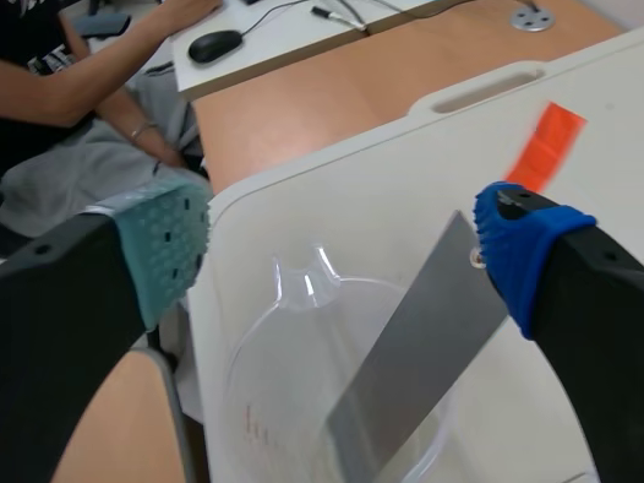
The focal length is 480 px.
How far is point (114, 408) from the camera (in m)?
0.494
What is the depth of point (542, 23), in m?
0.810
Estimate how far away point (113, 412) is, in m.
0.492
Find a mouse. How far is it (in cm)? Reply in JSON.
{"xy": [212, 45], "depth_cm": 85.8}
